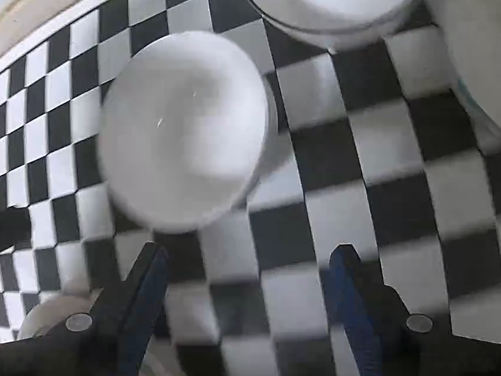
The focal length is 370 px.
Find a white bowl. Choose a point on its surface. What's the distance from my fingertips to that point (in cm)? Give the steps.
Where the fingertips would meet: pixel (250, 259), depth ≈ 12.9 cm
White bowl: pixel (185, 116), depth ≈ 25.5 cm
Ahead = object depth − fingertip depth = 25.5 − 12.9 = 12.6 cm
Right of the fingertips ≈ -4.5 cm
Down from the fingertips ≈ -6.6 cm
Distance = √(ahead² + right² + down²) = √(12.6² + (-4.5)² + (-6.6)²) = 14.9 cm
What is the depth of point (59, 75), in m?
0.316
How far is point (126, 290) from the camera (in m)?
0.087
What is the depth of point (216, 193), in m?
0.221
